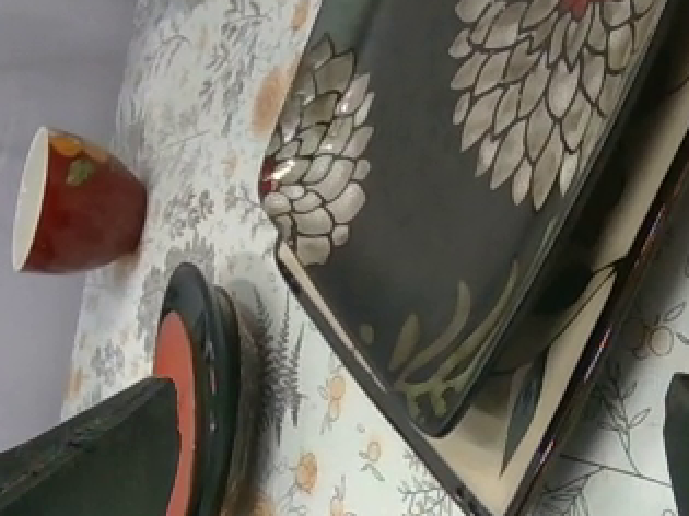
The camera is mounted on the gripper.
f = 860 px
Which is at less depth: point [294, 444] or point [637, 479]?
point [637, 479]

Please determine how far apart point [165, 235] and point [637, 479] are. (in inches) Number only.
18.4

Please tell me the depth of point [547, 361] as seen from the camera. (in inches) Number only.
9.6

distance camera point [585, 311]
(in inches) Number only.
9.1

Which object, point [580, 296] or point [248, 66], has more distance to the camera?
point [248, 66]

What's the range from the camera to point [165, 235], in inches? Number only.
25.1

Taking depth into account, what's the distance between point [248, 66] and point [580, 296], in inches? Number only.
14.0

